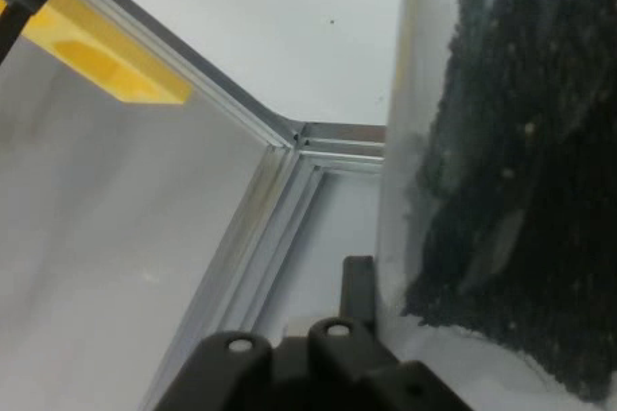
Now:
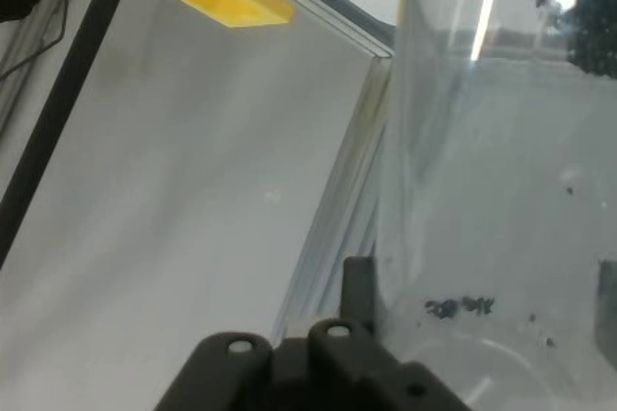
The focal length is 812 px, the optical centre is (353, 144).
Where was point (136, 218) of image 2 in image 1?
[1, 292]
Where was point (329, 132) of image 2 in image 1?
[216, 217]
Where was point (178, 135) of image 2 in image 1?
[58, 207]
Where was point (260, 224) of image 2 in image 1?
[133, 308]
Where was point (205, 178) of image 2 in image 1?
[81, 255]
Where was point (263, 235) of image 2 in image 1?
[134, 319]
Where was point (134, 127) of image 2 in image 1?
[12, 194]
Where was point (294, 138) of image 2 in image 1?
[179, 220]
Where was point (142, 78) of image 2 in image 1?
[28, 145]
